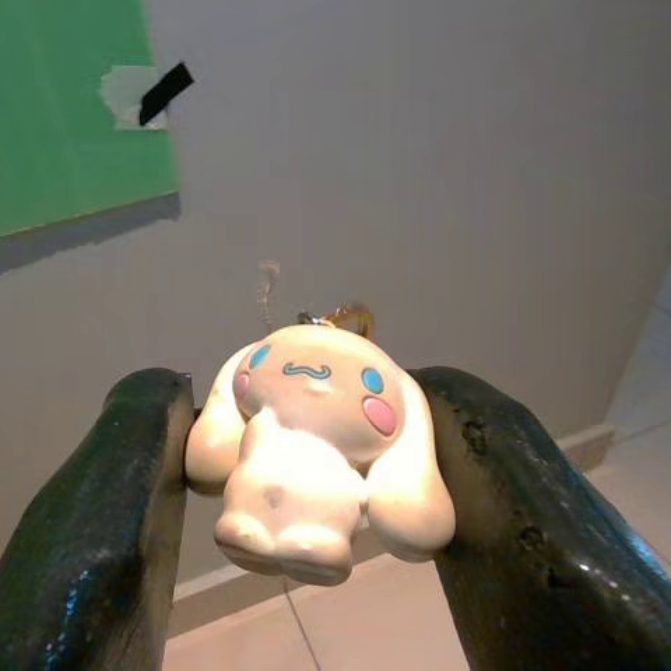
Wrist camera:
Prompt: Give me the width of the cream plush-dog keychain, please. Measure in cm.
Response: 3.7 cm

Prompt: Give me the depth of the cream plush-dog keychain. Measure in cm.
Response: 7.6 cm

